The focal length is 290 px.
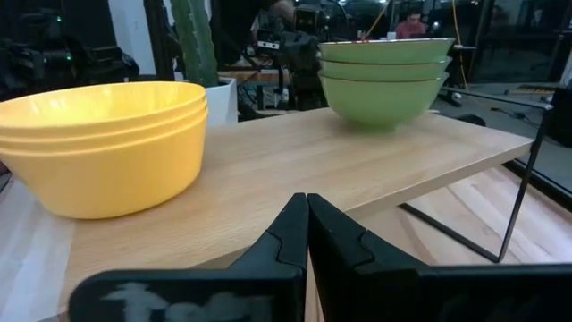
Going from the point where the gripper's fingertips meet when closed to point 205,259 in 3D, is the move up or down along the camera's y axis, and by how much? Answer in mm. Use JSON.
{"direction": "down", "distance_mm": 27}

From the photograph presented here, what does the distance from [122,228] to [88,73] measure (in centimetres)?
72.3

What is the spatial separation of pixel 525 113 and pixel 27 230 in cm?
474.3

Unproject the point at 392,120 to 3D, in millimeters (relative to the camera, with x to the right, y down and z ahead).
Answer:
(92, -34, 251)

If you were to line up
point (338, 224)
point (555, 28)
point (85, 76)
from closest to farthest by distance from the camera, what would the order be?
point (338, 224) → point (85, 76) → point (555, 28)

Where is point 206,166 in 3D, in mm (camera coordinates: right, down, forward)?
(-60, 5, 224)

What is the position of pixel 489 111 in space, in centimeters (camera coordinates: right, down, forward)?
(263.2, -63.2, 373.6)

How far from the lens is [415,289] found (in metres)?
0.037

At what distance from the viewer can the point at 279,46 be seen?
55.0 centimetres

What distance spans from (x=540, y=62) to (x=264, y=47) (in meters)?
5.317

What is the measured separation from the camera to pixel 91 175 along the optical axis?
0.140m

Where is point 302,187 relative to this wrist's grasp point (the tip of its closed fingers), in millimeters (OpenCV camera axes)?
(1, -1, 83)

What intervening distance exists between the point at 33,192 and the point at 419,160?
9.69 inches

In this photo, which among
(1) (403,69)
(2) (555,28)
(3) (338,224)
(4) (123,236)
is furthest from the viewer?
(2) (555,28)

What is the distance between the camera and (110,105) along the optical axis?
0.223 metres

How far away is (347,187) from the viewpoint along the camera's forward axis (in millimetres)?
191

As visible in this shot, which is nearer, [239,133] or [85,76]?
[239,133]

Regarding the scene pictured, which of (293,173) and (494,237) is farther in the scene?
(494,237)

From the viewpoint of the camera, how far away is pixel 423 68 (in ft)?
0.728

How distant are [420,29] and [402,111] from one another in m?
4.212

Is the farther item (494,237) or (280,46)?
(280,46)

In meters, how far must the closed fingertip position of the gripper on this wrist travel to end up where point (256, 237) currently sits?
0.050

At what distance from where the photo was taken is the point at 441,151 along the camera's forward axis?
239 mm

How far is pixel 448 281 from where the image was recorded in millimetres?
34

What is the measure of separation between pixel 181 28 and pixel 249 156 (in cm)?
45.5

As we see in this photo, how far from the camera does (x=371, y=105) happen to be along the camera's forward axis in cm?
24.2

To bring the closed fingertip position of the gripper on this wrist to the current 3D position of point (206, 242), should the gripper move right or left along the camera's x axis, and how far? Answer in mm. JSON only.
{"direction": "left", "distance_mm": 49}
